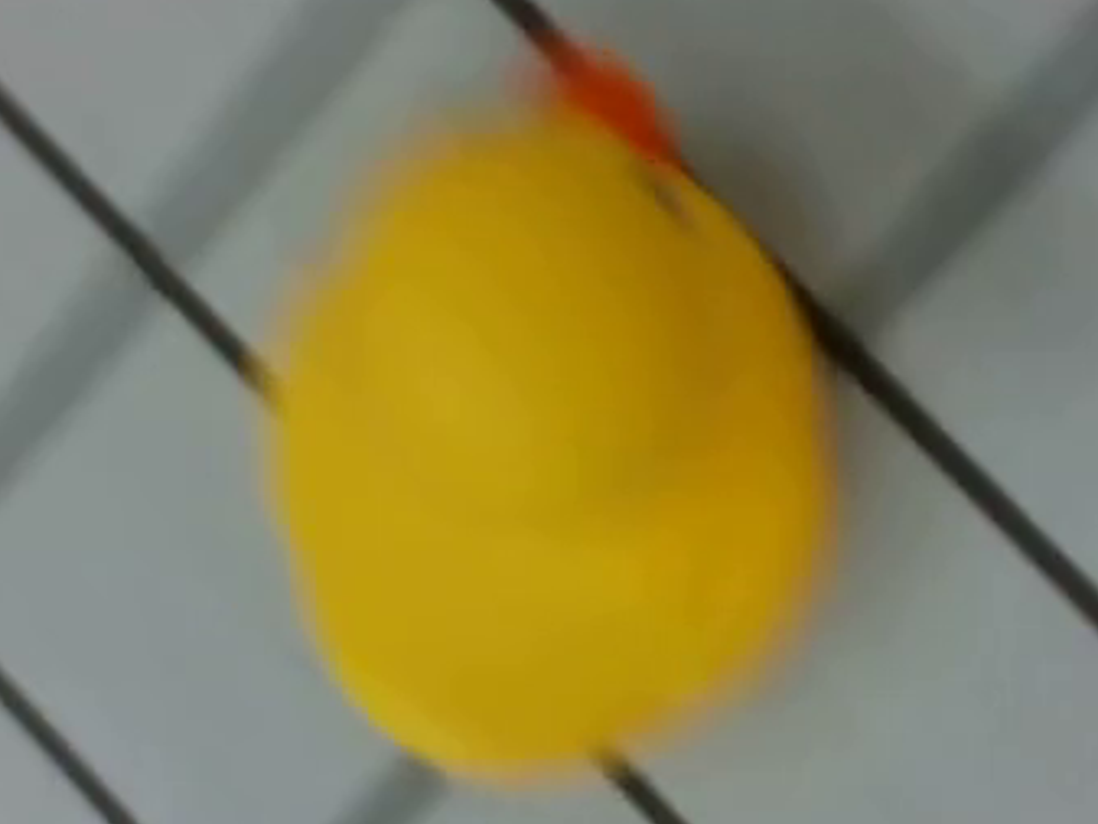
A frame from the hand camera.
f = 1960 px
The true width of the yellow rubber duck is 4.8 cm.
